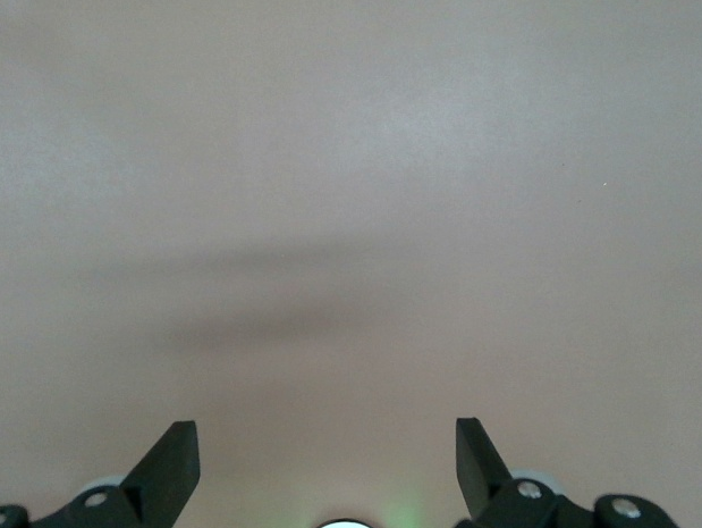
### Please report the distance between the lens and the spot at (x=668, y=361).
65.0 cm.

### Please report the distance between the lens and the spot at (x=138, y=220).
63.7 cm.

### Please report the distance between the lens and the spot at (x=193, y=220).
63.4 cm.

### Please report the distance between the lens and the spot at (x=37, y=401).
70.2 cm.

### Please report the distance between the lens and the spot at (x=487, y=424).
68.2 cm.

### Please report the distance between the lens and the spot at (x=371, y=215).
62.4 cm.

